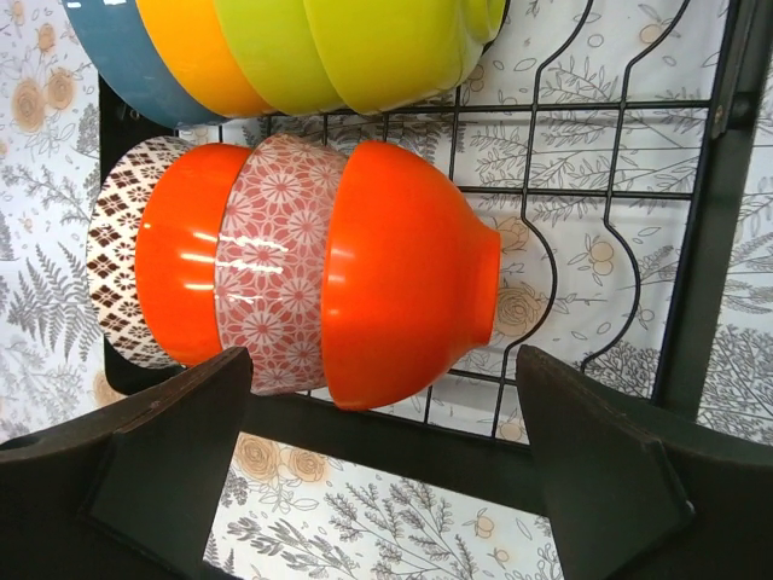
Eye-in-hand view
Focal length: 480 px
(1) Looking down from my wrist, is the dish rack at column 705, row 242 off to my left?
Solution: no
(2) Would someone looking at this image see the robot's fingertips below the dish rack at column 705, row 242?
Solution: Yes.
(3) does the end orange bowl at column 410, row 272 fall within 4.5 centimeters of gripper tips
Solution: yes
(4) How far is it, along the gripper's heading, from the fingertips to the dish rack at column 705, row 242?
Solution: 5 centimeters along the approach axis.
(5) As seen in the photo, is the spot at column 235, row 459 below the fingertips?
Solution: Yes.
